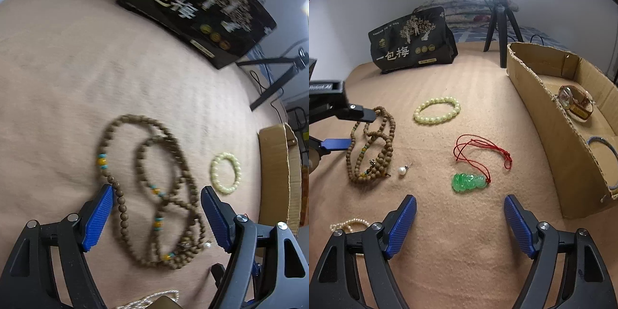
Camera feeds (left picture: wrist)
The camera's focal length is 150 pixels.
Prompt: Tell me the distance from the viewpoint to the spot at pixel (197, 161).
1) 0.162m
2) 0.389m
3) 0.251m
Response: 1)

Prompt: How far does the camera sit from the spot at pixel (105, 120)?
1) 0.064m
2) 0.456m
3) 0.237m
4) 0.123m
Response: 4)

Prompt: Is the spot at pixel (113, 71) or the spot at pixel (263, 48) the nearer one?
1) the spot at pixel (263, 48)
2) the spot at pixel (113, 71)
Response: 2)

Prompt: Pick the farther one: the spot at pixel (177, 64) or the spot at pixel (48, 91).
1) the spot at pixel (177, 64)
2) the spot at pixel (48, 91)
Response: 1)

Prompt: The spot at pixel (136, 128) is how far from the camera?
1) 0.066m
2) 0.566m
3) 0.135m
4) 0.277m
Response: 3)

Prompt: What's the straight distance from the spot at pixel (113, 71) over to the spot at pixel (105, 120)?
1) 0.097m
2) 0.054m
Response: 2)

